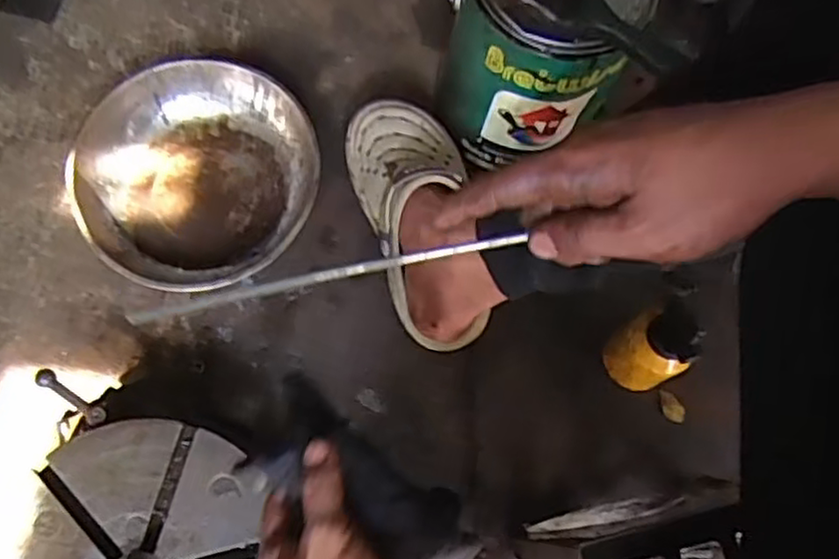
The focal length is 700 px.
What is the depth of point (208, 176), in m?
0.711
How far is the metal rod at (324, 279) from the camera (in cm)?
37.2
